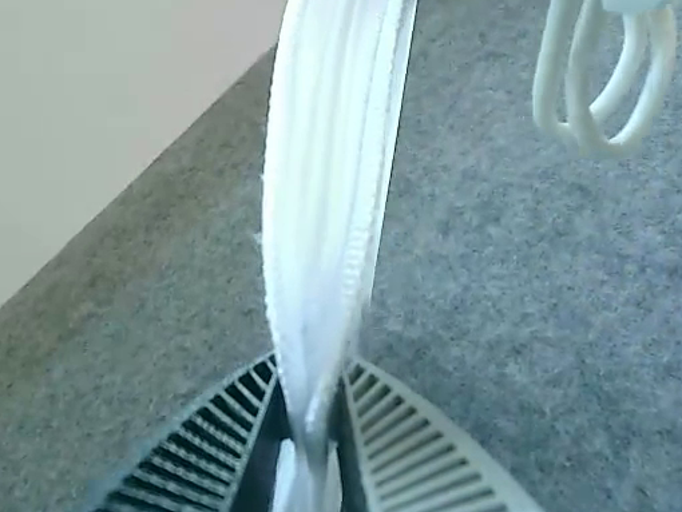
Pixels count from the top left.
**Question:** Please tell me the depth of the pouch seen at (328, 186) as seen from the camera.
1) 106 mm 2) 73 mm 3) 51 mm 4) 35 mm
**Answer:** 1)

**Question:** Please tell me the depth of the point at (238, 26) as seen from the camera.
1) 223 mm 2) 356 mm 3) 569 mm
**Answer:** 3)

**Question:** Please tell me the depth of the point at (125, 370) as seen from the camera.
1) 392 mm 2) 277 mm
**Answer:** 1)

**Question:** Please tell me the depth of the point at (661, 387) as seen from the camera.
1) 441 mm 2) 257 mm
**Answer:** 2)

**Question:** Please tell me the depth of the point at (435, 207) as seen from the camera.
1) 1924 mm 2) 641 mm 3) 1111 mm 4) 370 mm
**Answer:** 4)

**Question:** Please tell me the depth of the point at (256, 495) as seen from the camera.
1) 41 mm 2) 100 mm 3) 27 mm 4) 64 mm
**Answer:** 2)

